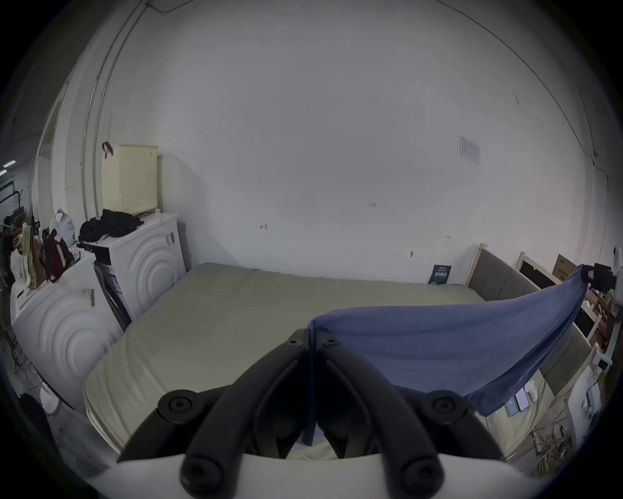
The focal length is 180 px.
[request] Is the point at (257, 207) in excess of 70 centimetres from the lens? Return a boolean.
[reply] true
